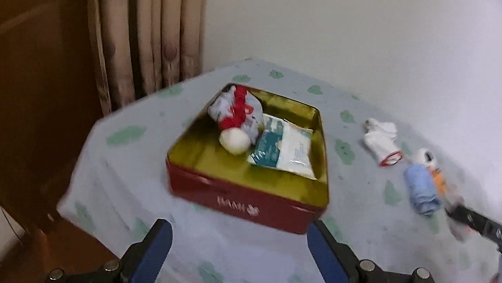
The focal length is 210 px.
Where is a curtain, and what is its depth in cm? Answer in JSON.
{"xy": [149, 9], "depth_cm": 50.9}
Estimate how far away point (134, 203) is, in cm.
25.7
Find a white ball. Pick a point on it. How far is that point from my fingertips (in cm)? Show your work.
Where the fingertips would meet: pixel (238, 216), depth ~ 13.1 cm
White ball: pixel (234, 140), depth ~ 28.3 cm
Ahead = object depth - fingertip depth = 28.3 - 13.1 = 15.2 cm
Right of the fingertips ~ -0.6 cm
Down from the fingertips ~ -6.3 cm
Straight-line distance = sqrt(ahead**2 + right**2 + down**2) = sqrt(15.2**2 + (-0.6)**2 + (-6.3)**2) = 16.5 cm
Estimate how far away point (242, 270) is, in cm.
20.5
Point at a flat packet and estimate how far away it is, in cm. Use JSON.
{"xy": [286, 148], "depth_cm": 29.4}
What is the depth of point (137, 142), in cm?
29.6
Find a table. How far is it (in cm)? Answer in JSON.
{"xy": [242, 270], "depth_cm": 20.5}
